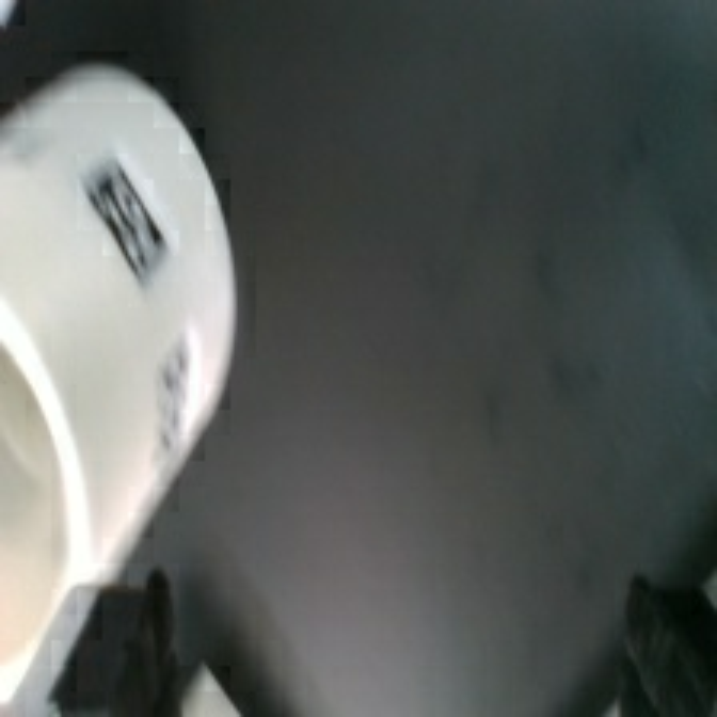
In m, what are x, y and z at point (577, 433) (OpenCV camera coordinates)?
(0.095, 0.020, 0.226)

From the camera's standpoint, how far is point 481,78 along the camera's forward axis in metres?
0.197

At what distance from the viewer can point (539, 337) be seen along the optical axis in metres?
0.217

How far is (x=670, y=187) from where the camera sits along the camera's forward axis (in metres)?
0.208

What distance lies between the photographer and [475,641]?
0.244 m

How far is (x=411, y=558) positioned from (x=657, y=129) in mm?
145

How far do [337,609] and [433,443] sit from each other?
6.4 centimetres

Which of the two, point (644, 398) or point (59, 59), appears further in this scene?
point (644, 398)

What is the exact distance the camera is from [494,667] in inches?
9.71

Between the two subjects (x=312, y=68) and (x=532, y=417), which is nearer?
(x=312, y=68)

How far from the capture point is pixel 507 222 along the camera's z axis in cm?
20.7

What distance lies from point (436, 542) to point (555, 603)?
0.199 ft

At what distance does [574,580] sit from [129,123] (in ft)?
0.714

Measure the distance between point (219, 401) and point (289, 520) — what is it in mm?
43

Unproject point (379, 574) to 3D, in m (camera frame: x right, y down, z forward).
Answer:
(0.007, 0.058, 0.235)

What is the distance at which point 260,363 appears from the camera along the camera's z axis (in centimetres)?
21.3

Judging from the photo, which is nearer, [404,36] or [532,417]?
[404,36]

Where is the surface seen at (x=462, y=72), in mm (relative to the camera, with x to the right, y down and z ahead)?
(38, -61, 196)

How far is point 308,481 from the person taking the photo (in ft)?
0.736

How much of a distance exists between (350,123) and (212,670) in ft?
0.512

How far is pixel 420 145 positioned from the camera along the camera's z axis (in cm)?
20.0
